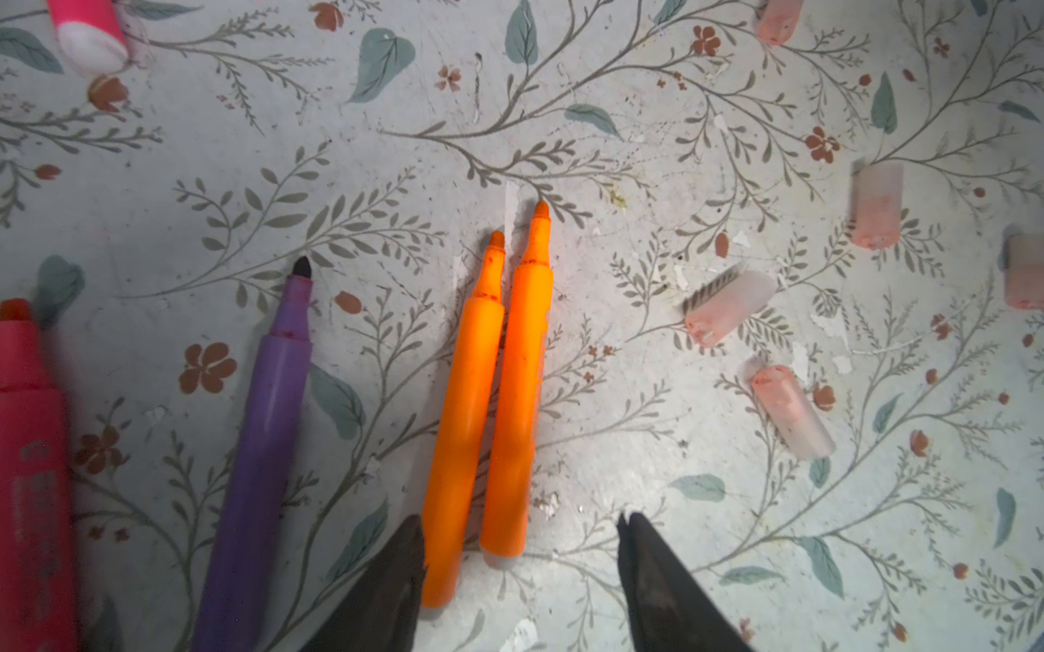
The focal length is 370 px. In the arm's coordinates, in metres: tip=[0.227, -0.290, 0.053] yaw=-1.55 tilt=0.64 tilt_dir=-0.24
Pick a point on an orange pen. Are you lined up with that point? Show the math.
Orange pen: pixel (505, 519)
Spot straight below the gripper: (503, 502)
Error right in the image ≈ 0.001 m
Error up in the image ≈ -0.005 m
Image right, in the arm's axes = (cos(yaw), sin(yaw)) = (cos(-1.55), sin(-1.55)) = (0.021, -1.000)
Image up, in the arm's axes = (-sin(yaw), cos(yaw)) = (1.000, 0.021)
Move = error right · image right + error up · image up = 0.001 · (0.021, -1.000) + (-0.005) · (1.000, 0.021) = (-0.005, -0.001) m
Goal = tip + move = (0.227, -0.290) + (-0.005, -0.001) = (0.222, -0.291) m
Length of the move = √((-0.005)² + (-0.001)²) = 0.005 m
Lined up (within 0.02 m)? 0.005 < 0.02, so yes
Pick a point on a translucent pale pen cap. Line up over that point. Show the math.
Translucent pale pen cap: pixel (777, 390)
Spot straight below the gripper: (503, 502)
Error right in the image ≈ 0.113 m
Error up in the image ≈ 0.035 m
Image right, in the arm's axes = (cos(yaw), sin(yaw)) = (cos(-1.55), sin(-1.55)) = (0.021, -1.000)
Image up, in the arm's axes = (-sin(yaw), cos(yaw)) = (1.000, 0.021)
Move = error right · image right + error up · image up = 0.113 · (0.021, -1.000) + 0.035 · (1.000, 0.021) = (0.037, -0.112) m
Goal = tip + move = (0.227, -0.290) + (0.037, -0.112) = (0.264, -0.402) m
Length of the move = √(0.037² + (-0.112)²) = 0.118 m
Lined up to begin with (within 0.02 m)? 0.118 ≥ 0.02, so no
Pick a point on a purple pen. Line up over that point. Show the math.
Purple pen: pixel (248, 526)
Spot straight below the gripper: (503, 502)
Error right in the image ≈ -0.076 m
Error up in the image ≈ -0.002 m
Image right, in the arm's axes = (cos(yaw), sin(yaw)) = (cos(-1.55), sin(-1.55)) = (0.021, -1.000)
Image up, in the arm's axes = (-sin(yaw), cos(yaw)) = (1.000, 0.021)
Move = error right · image right + error up · image up = -0.076 · (0.021, -1.000) + (-0.002) · (1.000, 0.021) = (-0.004, 0.076) m
Goal = tip + move = (0.227, -0.290) + (-0.004, 0.076) = (0.223, -0.214) m
Length of the move = √((-0.004)² + 0.076²) = 0.076 m
Lined up to begin with (within 0.02 m)? 0.076 ≥ 0.02, so no
